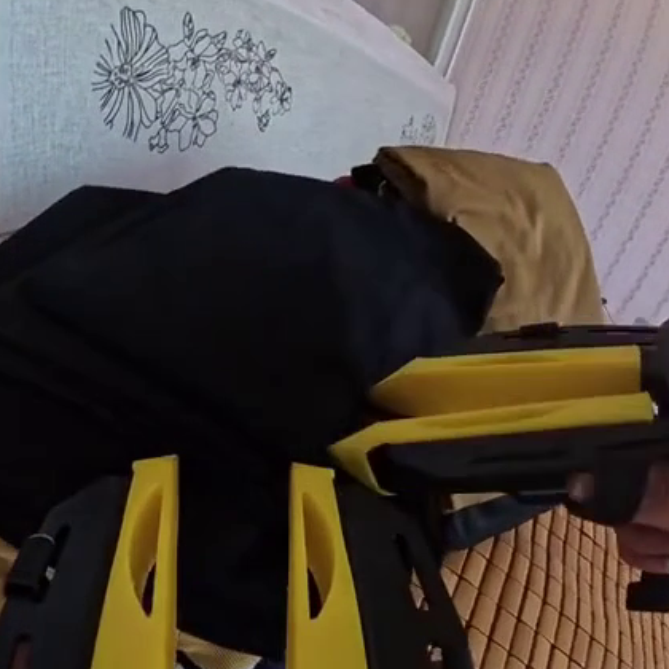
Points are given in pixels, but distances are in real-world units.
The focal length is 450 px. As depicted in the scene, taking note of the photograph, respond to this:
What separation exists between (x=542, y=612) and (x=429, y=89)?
1.667 m

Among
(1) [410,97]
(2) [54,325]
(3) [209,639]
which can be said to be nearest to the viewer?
(3) [209,639]

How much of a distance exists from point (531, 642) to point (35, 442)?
1.514 ft

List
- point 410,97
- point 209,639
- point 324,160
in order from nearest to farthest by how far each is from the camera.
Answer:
point 209,639 → point 324,160 → point 410,97

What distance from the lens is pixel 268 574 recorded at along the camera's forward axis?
0.158 meters

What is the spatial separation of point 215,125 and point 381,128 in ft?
2.375

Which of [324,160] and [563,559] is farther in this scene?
[324,160]

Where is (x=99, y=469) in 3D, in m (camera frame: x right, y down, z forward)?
(-0.097, 0.053, 0.162)

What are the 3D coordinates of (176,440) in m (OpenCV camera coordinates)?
(-0.065, 0.042, 0.172)

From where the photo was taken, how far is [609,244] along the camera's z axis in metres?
1.843

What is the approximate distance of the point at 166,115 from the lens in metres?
0.593

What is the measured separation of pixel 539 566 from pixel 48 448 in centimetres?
51.4

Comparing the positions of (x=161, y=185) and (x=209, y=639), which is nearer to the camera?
(x=209, y=639)

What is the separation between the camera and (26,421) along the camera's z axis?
167mm

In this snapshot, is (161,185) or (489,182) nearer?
(489,182)

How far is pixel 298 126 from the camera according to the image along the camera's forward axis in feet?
2.973

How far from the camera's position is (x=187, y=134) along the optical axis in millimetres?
643

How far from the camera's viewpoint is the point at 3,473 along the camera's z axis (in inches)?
5.87

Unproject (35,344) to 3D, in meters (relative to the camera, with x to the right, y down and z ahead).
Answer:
(-0.138, -0.002, 0.182)

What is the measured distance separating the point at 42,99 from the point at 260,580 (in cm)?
54.5

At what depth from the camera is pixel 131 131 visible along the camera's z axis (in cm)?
55.0

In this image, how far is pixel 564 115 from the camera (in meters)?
1.758

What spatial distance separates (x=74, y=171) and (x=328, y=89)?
2.147 ft
